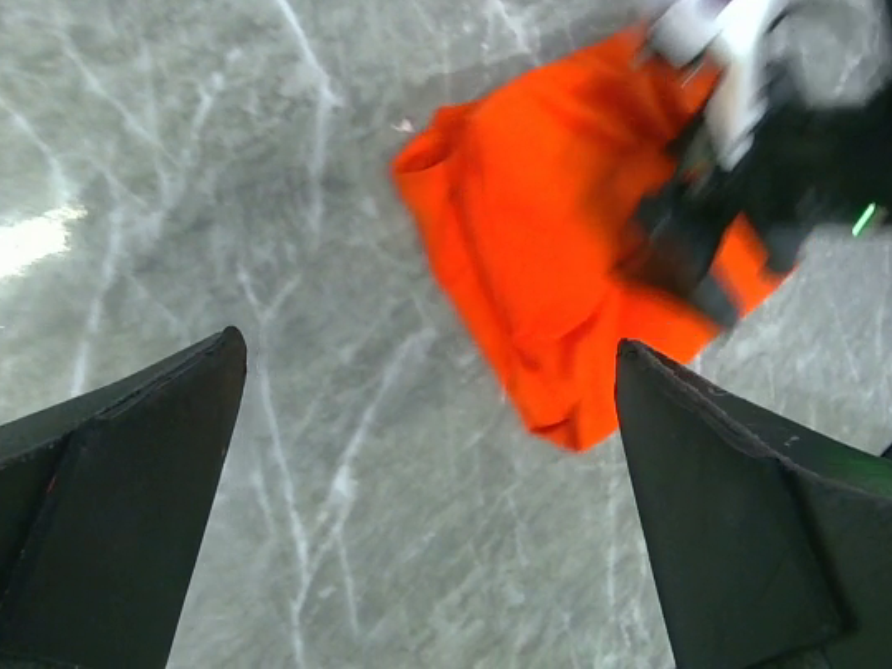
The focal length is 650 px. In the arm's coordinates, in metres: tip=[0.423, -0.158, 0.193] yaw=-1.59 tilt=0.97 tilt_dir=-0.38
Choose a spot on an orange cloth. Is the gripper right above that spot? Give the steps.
Orange cloth: at (523, 181)
Going straight down, the gripper lands at: (268, 311)
Gap right in the picture ~ 0.126 m
Gap up in the picture ~ 0.068 m
Picture right, in the arm's axes = (cos(yaw), sin(yaw)) = (cos(-1.59), sin(-1.59)) = (-0.019, -1.000)
Picture up, in the arm's axes = (-sin(yaw), cos(yaw)) = (1.000, -0.019)
Move = gap right * picture right + gap up * picture up = 0.126 * (-0.019, -1.000) + 0.068 * (1.000, -0.019) = (0.066, -0.127) m
Goal = tip + move = (0.423, -0.158) + (0.066, -0.127) = (0.489, -0.285) m
Length of the move = sqrt(0.066**2 + (-0.127)**2) = 0.143 m
Lined up (within 0.02 m)? 0.143 >= 0.02, so no
